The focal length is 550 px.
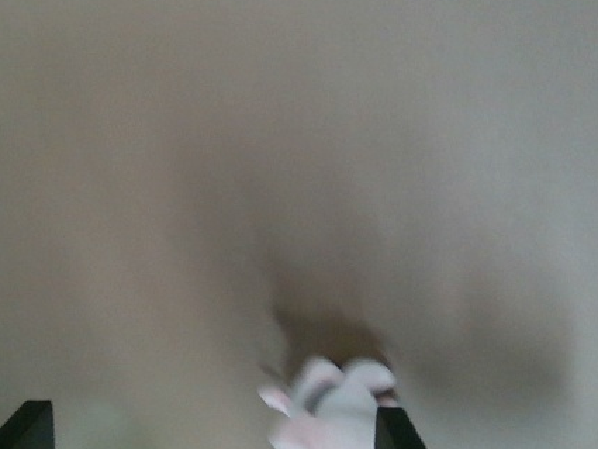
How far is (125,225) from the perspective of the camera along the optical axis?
0.554 m

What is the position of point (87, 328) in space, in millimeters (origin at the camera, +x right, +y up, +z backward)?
(-253, -125, -630)

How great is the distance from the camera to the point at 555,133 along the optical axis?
445 millimetres

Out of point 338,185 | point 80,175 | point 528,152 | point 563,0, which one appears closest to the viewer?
point 563,0

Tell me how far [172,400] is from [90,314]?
0.148 metres

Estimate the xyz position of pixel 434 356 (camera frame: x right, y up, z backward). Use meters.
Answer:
(0.134, -0.133, -0.559)

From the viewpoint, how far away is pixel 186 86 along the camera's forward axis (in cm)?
47.6

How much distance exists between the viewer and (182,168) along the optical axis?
0.513 metres

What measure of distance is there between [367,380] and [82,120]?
0.367 meters

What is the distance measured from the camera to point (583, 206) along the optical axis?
46.8cm

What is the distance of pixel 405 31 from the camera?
42.9cm

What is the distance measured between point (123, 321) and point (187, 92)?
28.8 cm

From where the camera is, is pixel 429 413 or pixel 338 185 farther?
pixel 429 413

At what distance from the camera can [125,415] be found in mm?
689

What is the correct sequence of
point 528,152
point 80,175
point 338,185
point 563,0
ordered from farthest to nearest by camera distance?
point 80,175 → point 338,185 → point 528,152 → point 563,0

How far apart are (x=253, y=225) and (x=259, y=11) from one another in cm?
19.5

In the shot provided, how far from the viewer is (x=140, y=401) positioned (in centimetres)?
67.2

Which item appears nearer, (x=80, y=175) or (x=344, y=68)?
(x=344, y=68)

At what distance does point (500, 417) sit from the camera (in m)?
0.579

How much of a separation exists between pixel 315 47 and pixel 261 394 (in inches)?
15.43

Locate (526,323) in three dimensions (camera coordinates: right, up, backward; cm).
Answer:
(20.9, -9.1, -52.2)

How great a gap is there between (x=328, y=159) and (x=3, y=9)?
323mm

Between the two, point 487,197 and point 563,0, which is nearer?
point 563,0
